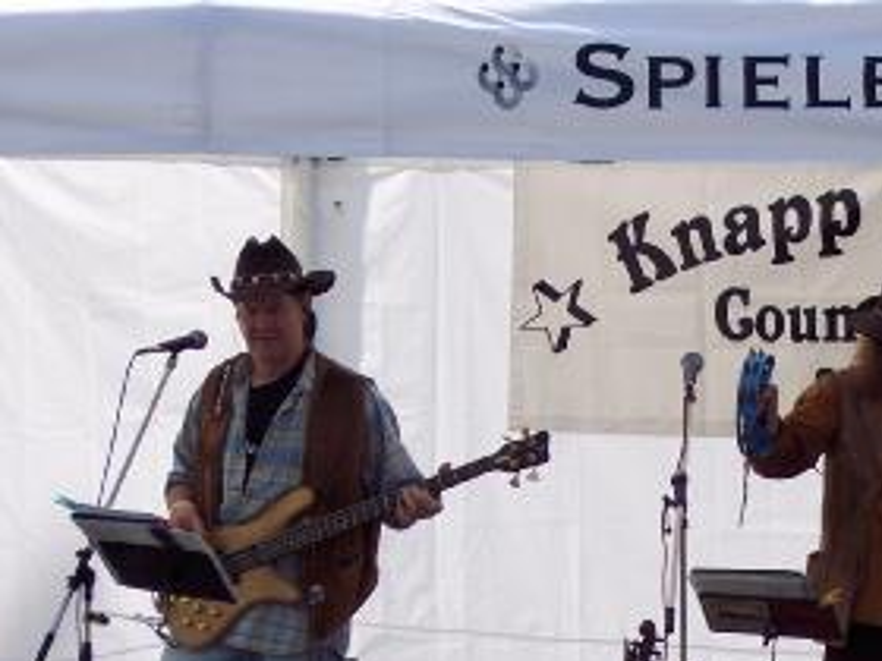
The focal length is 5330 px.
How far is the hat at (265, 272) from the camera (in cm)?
1310.0
